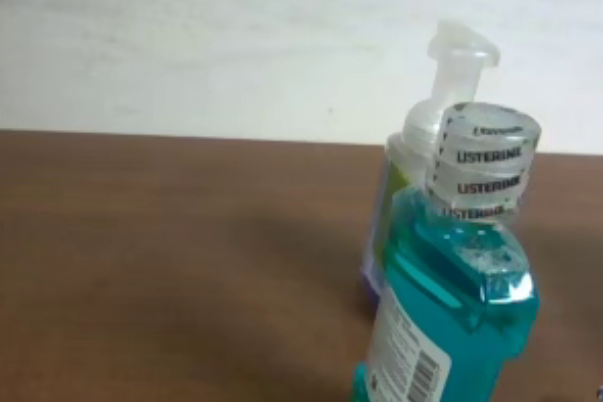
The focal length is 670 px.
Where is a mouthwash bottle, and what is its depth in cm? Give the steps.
Position in the image: (460, 303)
Edges: (381, 303), (526, 334)
Size in pixels = sqrt((526 - 381)^2 + (334 - 303)^2) = 148 px
Real size ≈ 5.3 cm
Distance = focal length * real size / size in pixels = 670 * 5.3 / 148 = 24.0 cm
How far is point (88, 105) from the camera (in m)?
0.613
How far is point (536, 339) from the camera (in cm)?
39.4
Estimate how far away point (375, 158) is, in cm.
61.5
